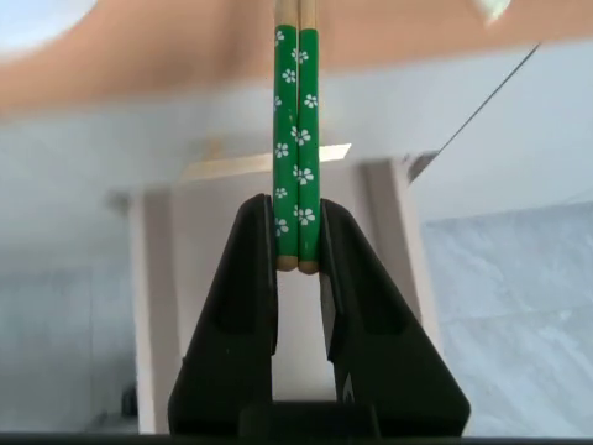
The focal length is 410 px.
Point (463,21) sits 27.2 centimeters from the camera.
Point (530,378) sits 96.9 centimeters from the camera.
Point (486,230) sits 103.0 centimeters from the camera.
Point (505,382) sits 96.4 centimeters from the camera.
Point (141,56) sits 25.6 centimeters from the camera.
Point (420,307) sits 48.5 centimeters from the camera.
